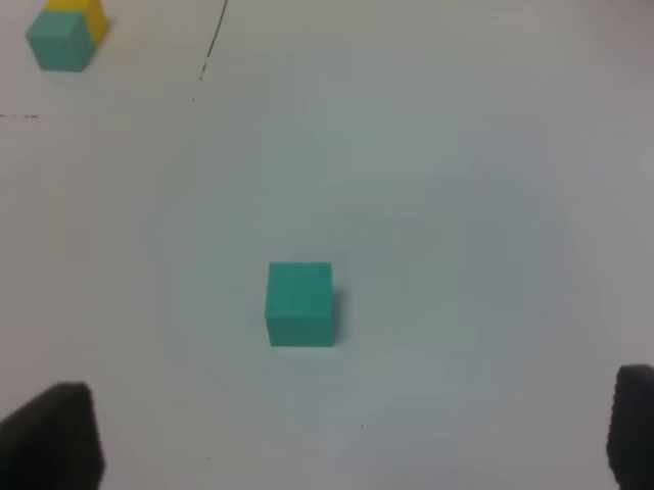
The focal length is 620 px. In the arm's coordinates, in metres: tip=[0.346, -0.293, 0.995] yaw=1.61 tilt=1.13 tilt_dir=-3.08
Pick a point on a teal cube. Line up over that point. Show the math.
Teal cube: at (299, 303)
Spot straight below the gripper: below the picture
Offset right in the picture ≈ -0.020 m
Offset up in the picture ≈ 0.168 m
Picture right, in the arm's axes = (cos(yaw), sin(yaw)) = (cos(1.61), sin(1.61)) = (-0.039, 0.999)
Picture up, in the arm's axes = (-sin(yaw), cos(yaw)) = (-0.999, -0.039)
Move = offset right · picture right + offset up · picture up = -0.020 · (-0.039, 0.999) + 0.168 · (-0.999, -0.039) = (-0.167, -0.027) m
New position = tip + move = (0.346, -0.293) + (-0.167, -0.027) = (0.179, -0.320) m
Distance to move = √((-0.167)² + (-0.027)²) = 0.169 m
Already lined up (within 0.02 m)? 0.169 ≥ 0.02, so no
